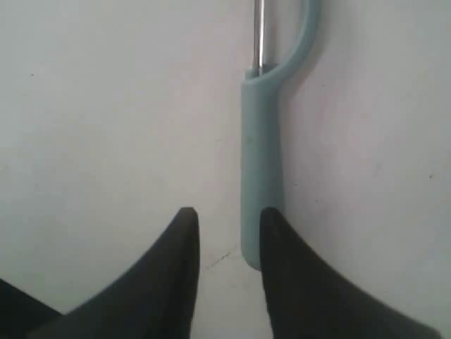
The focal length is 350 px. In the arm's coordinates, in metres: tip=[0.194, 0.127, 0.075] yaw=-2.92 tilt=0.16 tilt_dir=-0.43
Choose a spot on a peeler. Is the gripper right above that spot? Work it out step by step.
Peeler: at (261, 156)
Where the gripper would land: (240, 192)
Error right in the image ≈ 0.010 m
Error up in the image ≈ 0.020 m
Image right, in the arm's axes = (cos(yaw), sin(yaw)) = (cos(-2.92), sin(-2.92)) = (-0.976, -0.220)
Image up, in the arm's axes = (-sin(yaw), cos(yaw)) = (0.220, -0.976)
Move = error right * image right + error up * image up = 0.010 * (-0.976, -0.220) + 0.020 * (0.220, -0.976) = (-0.005, -0.022) m
Target = tip + move = (0.194, 0.127) + (-0.005, -0.022) = (0.189, 0.105) m
Length of the move = sqrt((-0.005)^2 + (-0.022)^2) = 0.023 m
Lined up (within 0.02 m)? 0.023 >= 0.02, so no
